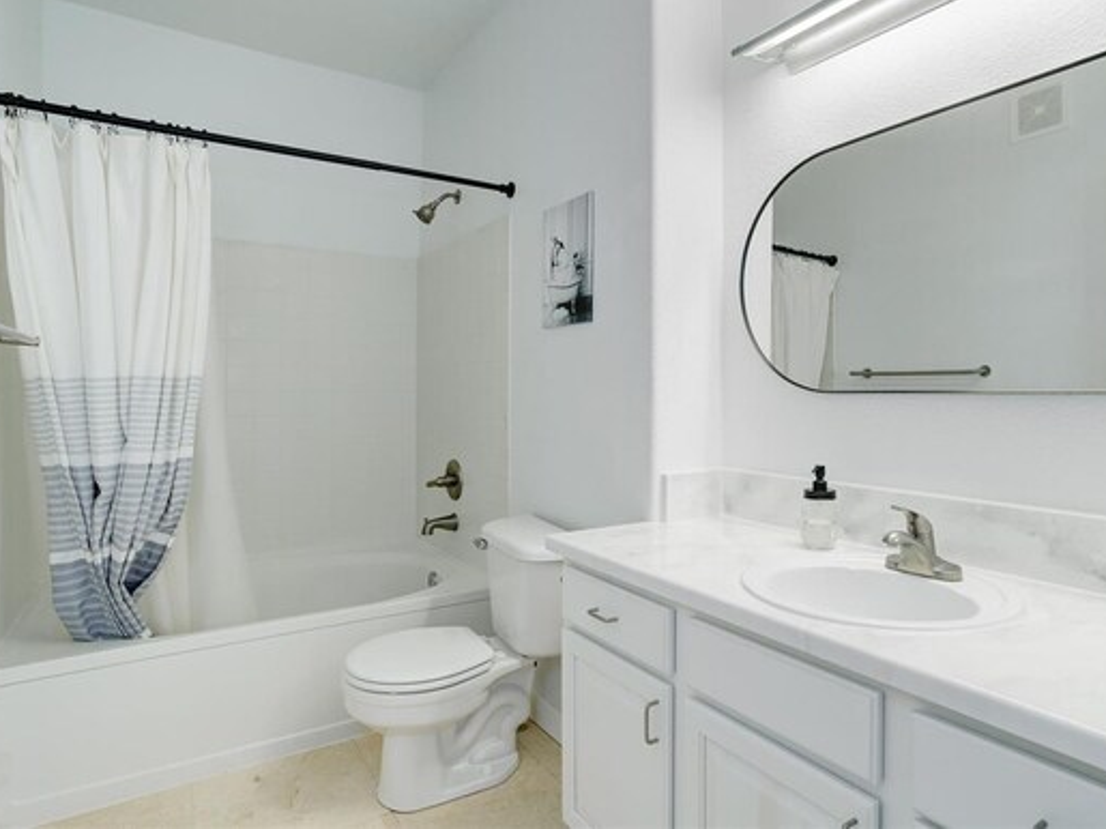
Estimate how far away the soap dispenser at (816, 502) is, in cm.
150.1
